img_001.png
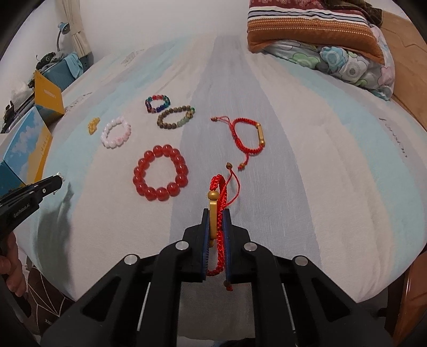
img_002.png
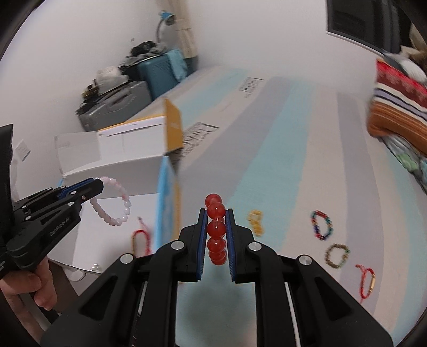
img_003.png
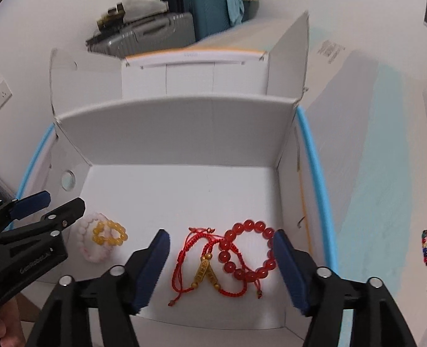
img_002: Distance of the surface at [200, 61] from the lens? 110.7 centimeters
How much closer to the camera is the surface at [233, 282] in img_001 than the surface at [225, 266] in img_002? 21.4 centimeters
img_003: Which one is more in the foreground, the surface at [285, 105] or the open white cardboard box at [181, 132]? The surface at [285, 105]
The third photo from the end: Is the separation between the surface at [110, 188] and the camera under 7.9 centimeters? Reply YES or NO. NO
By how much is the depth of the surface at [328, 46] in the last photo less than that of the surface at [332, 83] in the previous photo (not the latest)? 12.1 centimeters
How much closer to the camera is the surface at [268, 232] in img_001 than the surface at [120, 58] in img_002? 64.9 centimeters
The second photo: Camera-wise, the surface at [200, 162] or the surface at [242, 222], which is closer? The surface at [242, 222]
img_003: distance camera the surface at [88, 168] 30.2 centimeters
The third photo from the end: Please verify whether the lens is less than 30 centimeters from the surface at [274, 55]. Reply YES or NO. NO
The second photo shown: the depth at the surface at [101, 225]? 34.2 centimeters
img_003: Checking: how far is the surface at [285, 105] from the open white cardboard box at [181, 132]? 12.8 centimeters
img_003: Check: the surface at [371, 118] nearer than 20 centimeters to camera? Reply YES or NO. NO
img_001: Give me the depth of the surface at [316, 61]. 50.9 centimeters
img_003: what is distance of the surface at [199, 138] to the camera 24.3 centimeters
